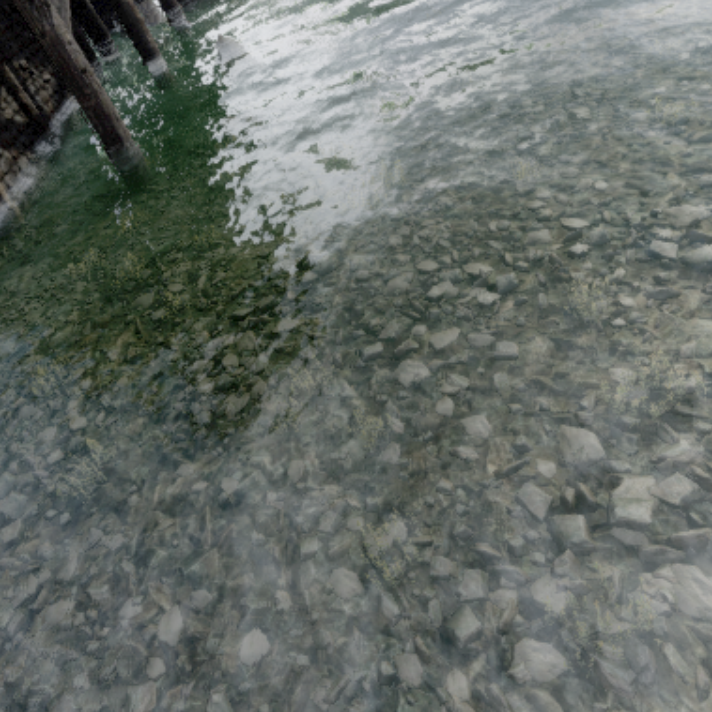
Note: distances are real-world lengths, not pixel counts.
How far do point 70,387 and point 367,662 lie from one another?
3.64 metres

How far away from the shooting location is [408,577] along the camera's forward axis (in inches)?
140

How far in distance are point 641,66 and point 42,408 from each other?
23.5 feet

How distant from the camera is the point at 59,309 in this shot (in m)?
6.57

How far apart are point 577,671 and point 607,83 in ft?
19.3

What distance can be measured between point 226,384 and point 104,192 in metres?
5.52

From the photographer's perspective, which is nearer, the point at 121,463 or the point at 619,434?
the point at 619,434

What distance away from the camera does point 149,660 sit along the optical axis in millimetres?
3536

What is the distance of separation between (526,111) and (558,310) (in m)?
3.24

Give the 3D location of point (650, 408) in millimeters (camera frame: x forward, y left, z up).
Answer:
(3799, -1628, -253)

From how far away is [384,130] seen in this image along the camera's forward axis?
7.52 meters

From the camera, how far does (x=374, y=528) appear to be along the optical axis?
3785mm

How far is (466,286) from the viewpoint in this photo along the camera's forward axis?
5002 millimetres

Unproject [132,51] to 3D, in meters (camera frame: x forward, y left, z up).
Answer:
(15.55, 6.46, 8.80)

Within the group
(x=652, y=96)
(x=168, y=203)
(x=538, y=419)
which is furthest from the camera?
(x=168, y=203)

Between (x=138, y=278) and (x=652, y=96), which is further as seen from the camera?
(x=138, y=278)

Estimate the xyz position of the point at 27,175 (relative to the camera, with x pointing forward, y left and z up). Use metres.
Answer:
(9.47, 5.77, 3.14)

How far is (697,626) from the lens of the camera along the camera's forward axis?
3.11 meters

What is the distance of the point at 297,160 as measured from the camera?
7642mm

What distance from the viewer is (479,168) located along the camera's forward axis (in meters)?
6.22

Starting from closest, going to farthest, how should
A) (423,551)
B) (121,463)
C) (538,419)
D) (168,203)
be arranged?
(423,551) < (538,419) < (121,463) < (168,203)

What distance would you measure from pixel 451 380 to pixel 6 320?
5379mm

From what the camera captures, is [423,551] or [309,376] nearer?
[423,551]
